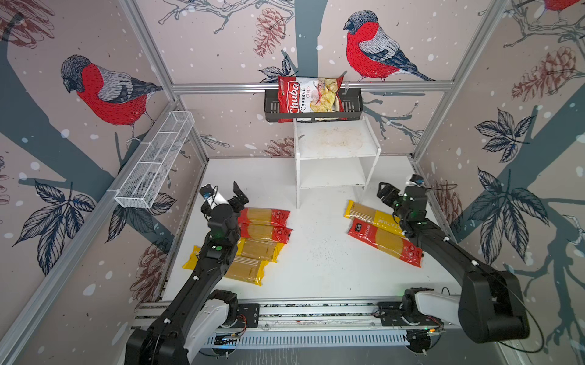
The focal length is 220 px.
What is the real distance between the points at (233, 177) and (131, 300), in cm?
62.2
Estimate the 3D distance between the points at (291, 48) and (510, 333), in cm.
100.6
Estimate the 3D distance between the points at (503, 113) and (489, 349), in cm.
75.8
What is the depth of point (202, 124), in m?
1.110
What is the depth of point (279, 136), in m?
1.180
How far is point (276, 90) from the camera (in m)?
0.916
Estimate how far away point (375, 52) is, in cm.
88.1
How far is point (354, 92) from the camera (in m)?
0.946
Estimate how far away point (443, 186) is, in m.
1.051
